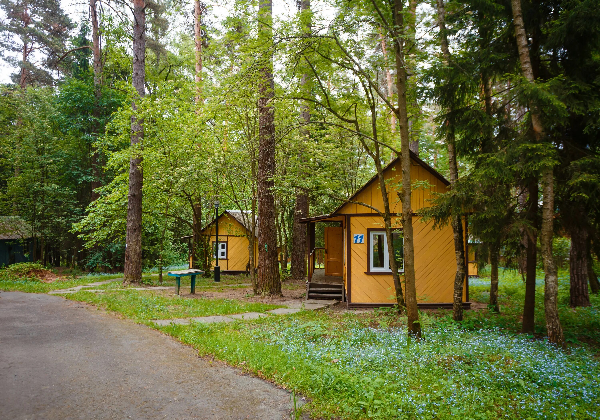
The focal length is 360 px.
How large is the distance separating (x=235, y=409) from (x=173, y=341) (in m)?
2.88

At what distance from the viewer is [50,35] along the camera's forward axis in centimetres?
2447

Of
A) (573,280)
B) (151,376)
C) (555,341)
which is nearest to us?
(151,376)

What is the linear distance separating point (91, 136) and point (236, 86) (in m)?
18.2

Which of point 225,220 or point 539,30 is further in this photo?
point 225,220

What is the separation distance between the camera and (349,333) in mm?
6680

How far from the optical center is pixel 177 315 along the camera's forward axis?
8.01m

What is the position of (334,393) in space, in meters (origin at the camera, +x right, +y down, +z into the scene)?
(0.37, 1.97, 3.83)

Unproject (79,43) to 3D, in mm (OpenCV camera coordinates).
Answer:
(-13443, -10151, 21688)

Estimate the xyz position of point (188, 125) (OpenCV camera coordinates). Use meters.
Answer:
(-4.43, -3.33, 14.10)

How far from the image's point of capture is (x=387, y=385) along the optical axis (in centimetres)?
394

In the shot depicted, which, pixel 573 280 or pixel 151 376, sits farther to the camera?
pixel 573 280

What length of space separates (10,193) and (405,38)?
73.4 ft

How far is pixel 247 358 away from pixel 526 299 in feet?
18.5

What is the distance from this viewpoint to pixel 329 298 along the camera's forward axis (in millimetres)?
12031

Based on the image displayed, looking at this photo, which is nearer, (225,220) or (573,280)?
(573,280)

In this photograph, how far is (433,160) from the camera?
25609 mm

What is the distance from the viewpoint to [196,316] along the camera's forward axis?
8086 mm

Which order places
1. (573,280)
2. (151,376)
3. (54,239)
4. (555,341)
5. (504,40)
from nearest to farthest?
(151,376) → (555,341) → (504,40) → (573,280) → (54,239)

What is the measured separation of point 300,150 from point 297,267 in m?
6.84

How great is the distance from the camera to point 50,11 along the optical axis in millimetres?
23969

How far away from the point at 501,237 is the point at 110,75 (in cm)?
2513

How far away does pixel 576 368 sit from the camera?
185 inches
